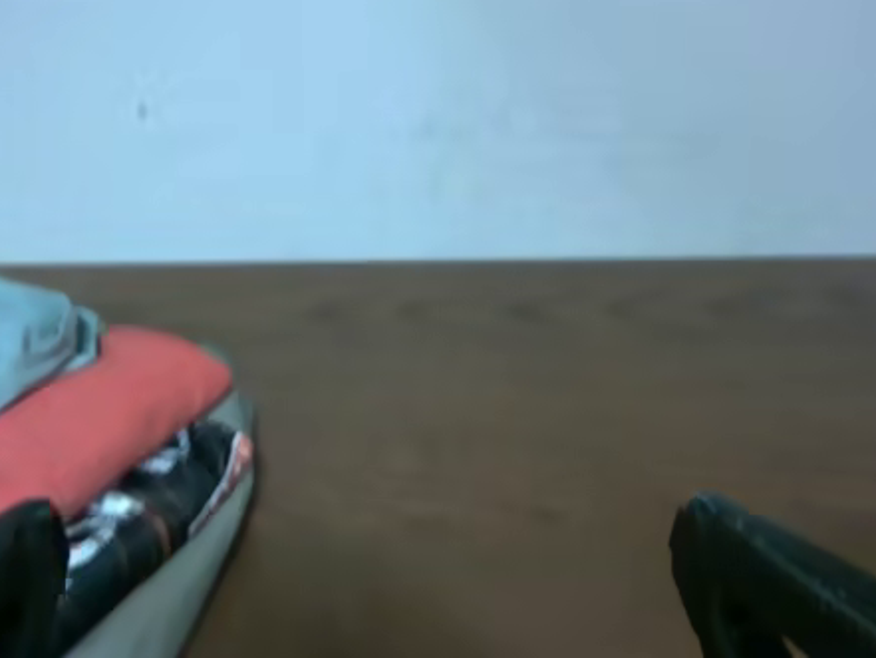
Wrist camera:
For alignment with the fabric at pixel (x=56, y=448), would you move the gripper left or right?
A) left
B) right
A
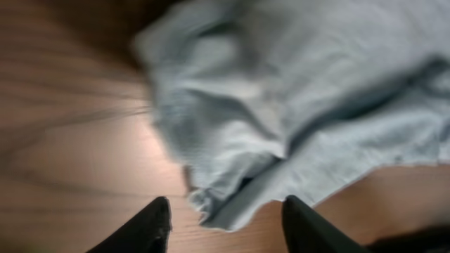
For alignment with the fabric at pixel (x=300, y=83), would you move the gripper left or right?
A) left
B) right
B
